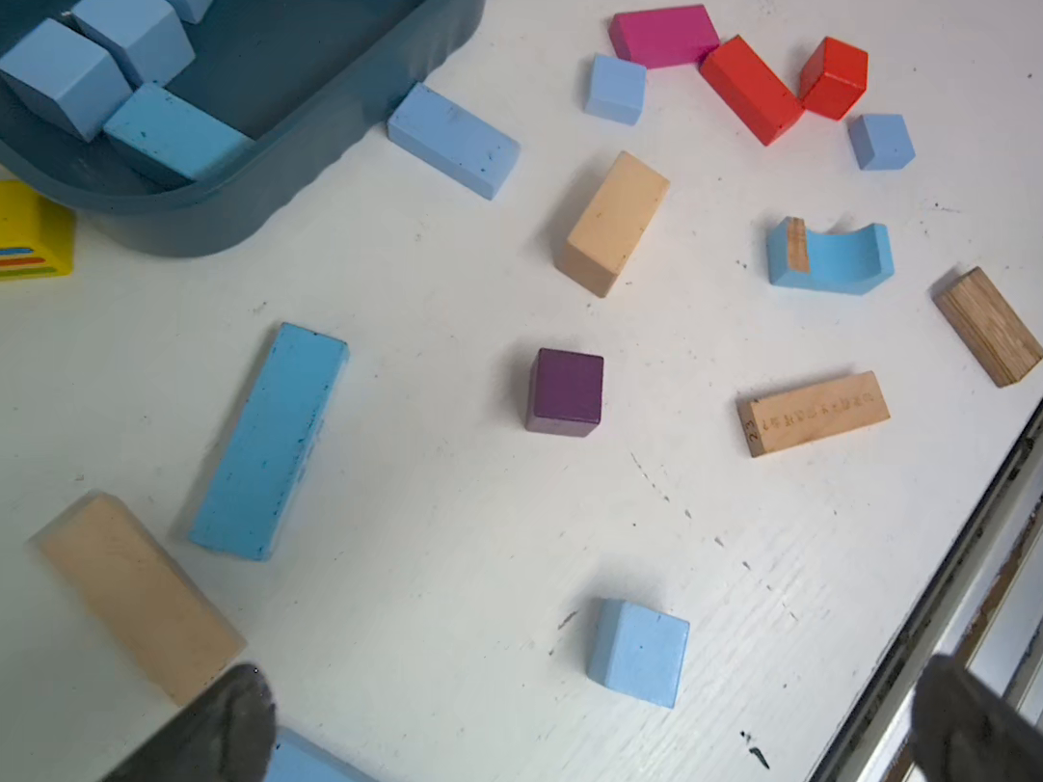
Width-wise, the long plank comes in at 3.2cm.
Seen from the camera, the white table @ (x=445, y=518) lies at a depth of 28.0cm.
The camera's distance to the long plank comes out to 26.1cm.
